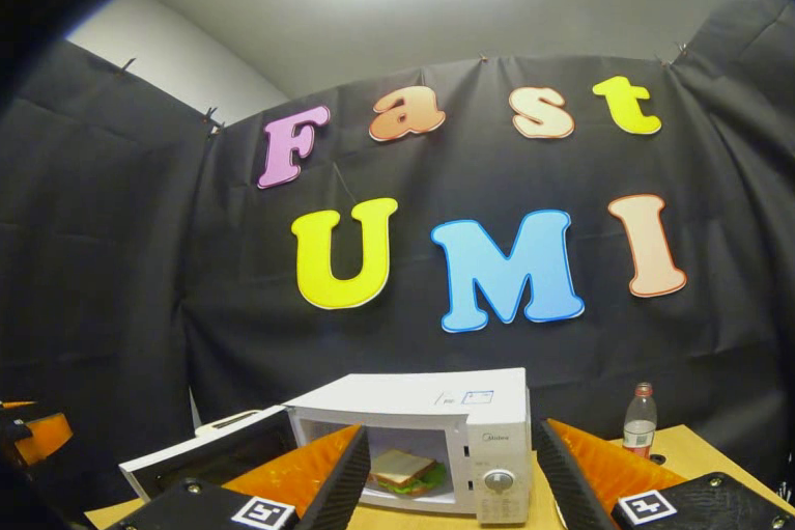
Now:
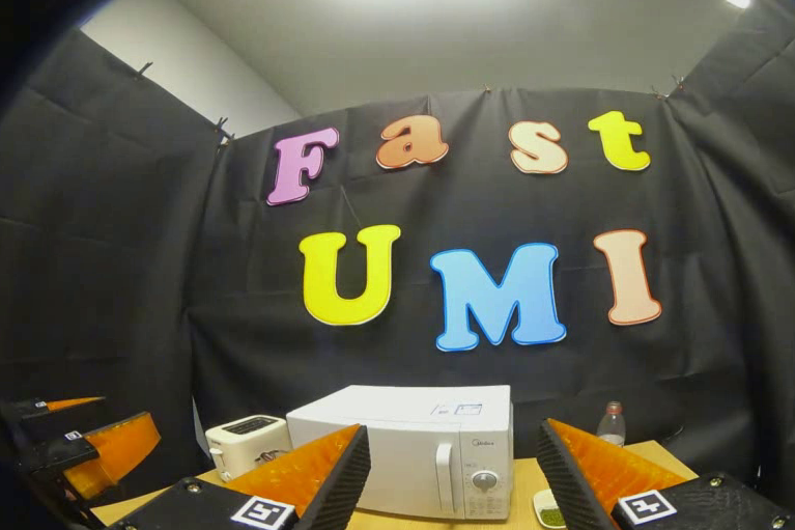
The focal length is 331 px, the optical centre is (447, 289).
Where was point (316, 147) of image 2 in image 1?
[307, 126]
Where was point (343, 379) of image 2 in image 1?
[342, 367]
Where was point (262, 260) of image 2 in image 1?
[255, 246]
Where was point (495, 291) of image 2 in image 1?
[504, 264]
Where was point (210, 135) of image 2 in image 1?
[200, 125]
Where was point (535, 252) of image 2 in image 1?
[545, 220]
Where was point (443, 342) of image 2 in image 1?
[449, 323]
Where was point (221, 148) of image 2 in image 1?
[211, 138]
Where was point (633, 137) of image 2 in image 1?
[641, 101]
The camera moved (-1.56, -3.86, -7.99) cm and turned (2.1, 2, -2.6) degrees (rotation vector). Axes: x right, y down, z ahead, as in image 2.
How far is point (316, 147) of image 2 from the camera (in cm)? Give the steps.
In image 1: (307, 126)
Lens distortion: too large to triangulate
Depth by eye ~ 99.0 cm
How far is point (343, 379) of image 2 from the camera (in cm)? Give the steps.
In image 1: (342, 367)
Lens distortion: too large to triangulate
Depth by eye ~ 84.5 cm
